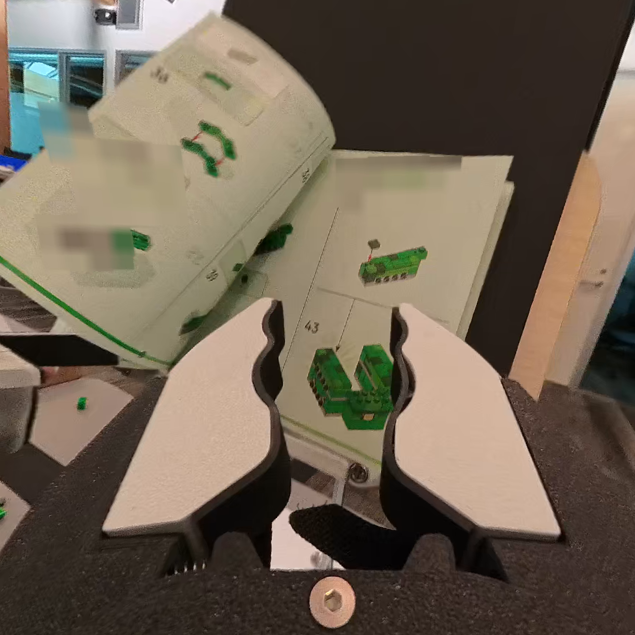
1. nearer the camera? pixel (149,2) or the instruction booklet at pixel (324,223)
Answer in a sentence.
Comparing how far pixel (149,2) and the instruction booklet at pixel (324,223) are from the camera, the nearer is the instruction booklet at pixel (324,223).
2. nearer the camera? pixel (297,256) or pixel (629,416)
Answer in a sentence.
Comparing how far pixel (297,256) and pixel (629,416) are from the camera, the nearer is pixel (297,256).
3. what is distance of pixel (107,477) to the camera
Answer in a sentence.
Along the camera's viewing axis, pixel (107,477) is 7.0 cm out.
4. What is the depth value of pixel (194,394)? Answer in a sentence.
The range from the camera to pixel (194,394) is 8.7 cm.
